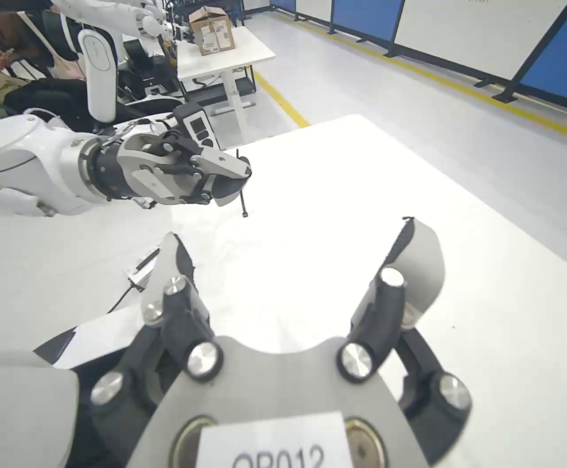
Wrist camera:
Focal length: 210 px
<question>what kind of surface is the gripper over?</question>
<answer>it's over a big, plain white tabletop.</answer>
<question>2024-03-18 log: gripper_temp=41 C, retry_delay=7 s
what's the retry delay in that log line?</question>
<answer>7 s</answer>
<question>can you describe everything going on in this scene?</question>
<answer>an open gripper with grey and black fingers reaches over a mostly empty white table, and another white robot arm on the left is holding a thin dark item. behind them there's a smaller white table with a cardboard box on it. a pale floor with yellow lines runs back to some blue and white panels.</answer>
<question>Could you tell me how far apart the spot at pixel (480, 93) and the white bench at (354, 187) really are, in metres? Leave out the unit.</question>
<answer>2.18</answer>
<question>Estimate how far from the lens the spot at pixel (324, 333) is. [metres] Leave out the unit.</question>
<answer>0.28</answer>
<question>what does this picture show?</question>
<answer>it shows a robot gripper's view over a white table, with another robot arm holding a thin dark item on the left.</answer>
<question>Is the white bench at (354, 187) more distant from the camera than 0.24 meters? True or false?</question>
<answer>True.</answer>
